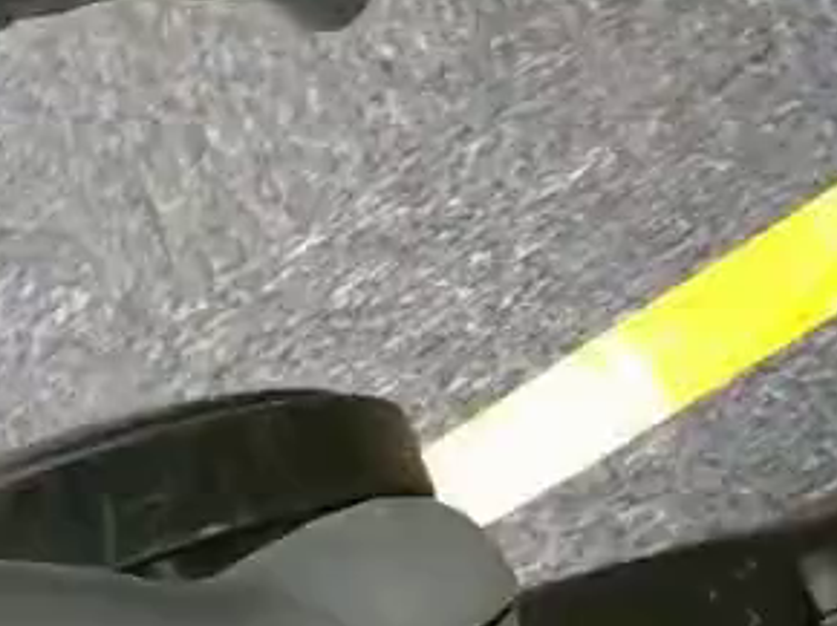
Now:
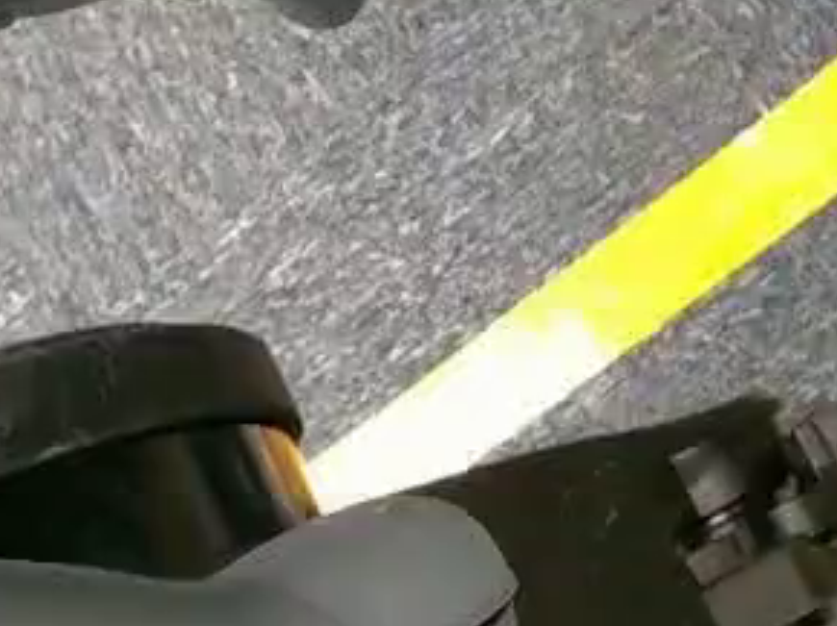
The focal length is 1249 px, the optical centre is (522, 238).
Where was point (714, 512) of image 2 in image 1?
[832, 610]
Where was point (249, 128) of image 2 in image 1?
[325, 144]
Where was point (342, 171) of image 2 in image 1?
[416, 195]
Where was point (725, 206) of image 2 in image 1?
[807, 262]
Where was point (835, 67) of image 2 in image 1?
out of view
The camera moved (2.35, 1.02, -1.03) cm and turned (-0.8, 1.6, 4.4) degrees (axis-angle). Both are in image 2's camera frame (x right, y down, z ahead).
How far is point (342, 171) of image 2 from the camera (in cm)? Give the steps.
In image 1: (416, 195)
Lens distortion: small
With the camera's turn undone = (416, 195) rotated by (0.8, -1.6, -4.4) degrees = (377, 187)
Shift in x = 377 - 342 = 35 px
Pixels from centre = 377 - 522 = -145 px
Depth = (focal length * move right - pixels from centre * move ahead) / shift = (1249 * 2.35 - (-145) * (-1.03)) / 35 = (2935.15 - 149.35) / 35 = 2785.8 / 35 = 79.6 cm
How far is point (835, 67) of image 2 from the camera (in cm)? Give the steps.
In image 1: out of view, so can't triangulate
Depth by eye ~ 69.7 cm
